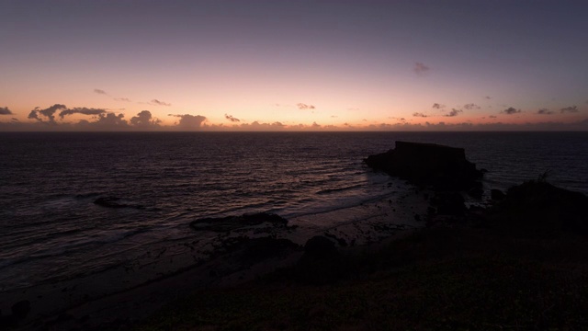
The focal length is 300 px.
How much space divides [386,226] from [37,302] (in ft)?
113

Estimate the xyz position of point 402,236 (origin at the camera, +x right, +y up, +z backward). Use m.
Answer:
(11.65, -7.62, -32.19)

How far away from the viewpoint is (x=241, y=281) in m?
24.3

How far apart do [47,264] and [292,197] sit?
113 ft

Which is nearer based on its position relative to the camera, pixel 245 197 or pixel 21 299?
pixel 21 299

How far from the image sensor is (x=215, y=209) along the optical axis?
45500 mm

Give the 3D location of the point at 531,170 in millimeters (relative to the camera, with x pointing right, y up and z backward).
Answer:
(62411, -1328, -79062)

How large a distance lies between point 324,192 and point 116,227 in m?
34.4

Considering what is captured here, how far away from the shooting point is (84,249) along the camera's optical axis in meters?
30.3

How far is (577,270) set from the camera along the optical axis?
53.4ft

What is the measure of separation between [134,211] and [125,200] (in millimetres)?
6807

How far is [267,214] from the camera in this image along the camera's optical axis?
41000 millimetres

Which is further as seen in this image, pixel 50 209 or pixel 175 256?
pixel 50 209

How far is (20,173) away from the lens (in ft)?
229

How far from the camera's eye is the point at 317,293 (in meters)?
18.6

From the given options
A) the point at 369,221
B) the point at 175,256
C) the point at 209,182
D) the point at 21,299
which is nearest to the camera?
the point at 21,299

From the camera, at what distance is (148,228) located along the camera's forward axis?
36500mm

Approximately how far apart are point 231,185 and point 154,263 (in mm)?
35189

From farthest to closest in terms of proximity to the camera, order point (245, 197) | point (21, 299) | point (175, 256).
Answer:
point (245, 197) → point (175, 256) → point (21, 299)

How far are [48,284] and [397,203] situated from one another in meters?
44.9

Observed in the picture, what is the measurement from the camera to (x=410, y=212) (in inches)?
1759

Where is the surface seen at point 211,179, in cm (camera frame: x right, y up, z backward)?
(-1857, -322, -6794)

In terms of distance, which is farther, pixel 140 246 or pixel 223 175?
pixel 223 175
